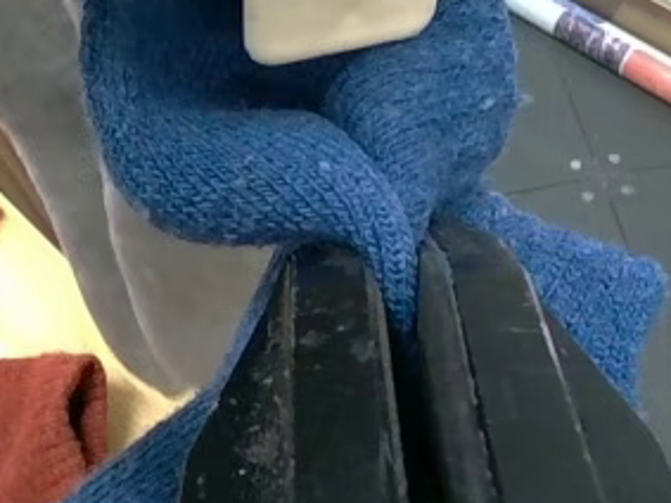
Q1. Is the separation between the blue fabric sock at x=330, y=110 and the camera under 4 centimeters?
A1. No.

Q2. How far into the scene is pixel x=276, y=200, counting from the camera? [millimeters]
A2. 89 millimeters.

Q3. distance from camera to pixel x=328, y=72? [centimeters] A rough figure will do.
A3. 11 centimeters.

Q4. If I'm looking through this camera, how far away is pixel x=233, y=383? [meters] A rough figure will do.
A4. 0.07 meters.

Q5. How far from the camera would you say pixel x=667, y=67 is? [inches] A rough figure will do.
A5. 42 inches.

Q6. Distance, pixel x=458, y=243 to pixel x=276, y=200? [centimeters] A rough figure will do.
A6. 2 centimeters.

